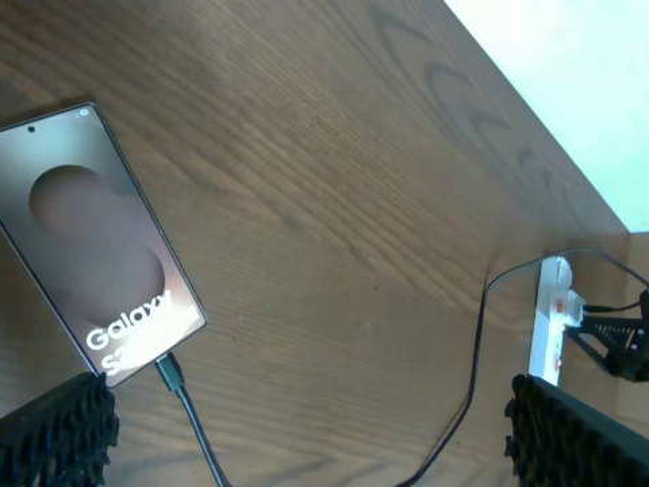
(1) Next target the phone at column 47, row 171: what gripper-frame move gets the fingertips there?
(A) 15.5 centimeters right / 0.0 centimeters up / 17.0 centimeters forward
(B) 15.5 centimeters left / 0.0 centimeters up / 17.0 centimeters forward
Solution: (B)
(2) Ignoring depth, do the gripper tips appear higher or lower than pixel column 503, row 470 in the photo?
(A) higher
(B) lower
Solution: (A)
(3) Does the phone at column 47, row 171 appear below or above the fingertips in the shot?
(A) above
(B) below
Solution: (A)
